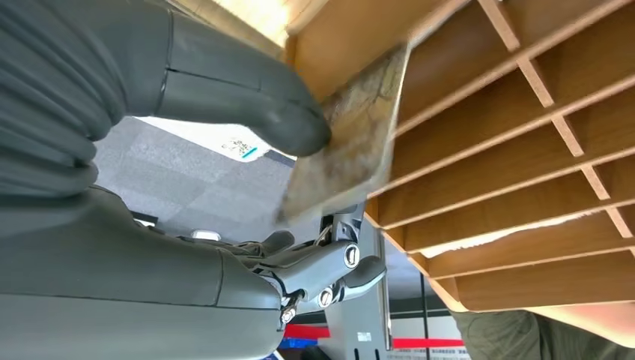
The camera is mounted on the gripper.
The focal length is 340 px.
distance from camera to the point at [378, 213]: 211 mm
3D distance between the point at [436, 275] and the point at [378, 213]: 62 mm
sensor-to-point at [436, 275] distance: 225 mm
